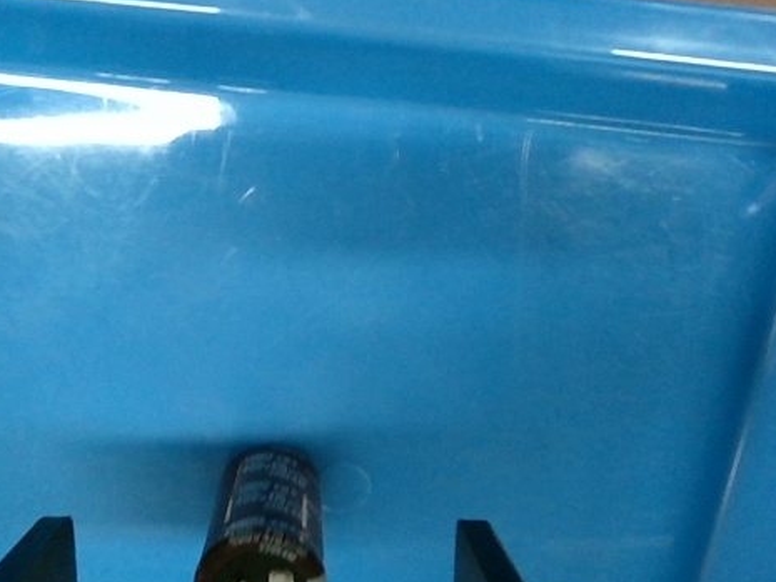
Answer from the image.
If this photo were flipped top-to-bottom, on which side would the capacitor appear, right or left?
left
Would a person facing the camera need to reach to their right to get the blue tray at pixel (124, 214)?
yes
